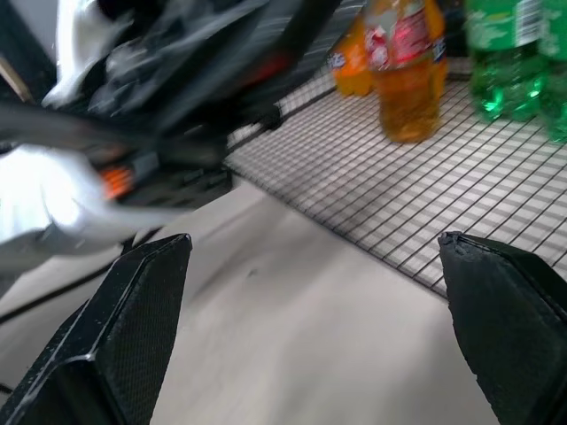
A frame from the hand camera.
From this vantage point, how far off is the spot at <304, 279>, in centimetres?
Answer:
Its depth is about 23 centimetres.
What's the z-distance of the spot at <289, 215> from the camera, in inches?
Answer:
The depth is 11 inches.
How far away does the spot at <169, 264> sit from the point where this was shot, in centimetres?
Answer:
I'd say 9 centimetres.
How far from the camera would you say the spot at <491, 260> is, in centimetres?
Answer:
Maybe 8 centimetres.
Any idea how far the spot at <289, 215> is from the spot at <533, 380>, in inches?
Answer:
9 inches or so.
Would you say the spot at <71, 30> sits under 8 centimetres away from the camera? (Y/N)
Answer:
N
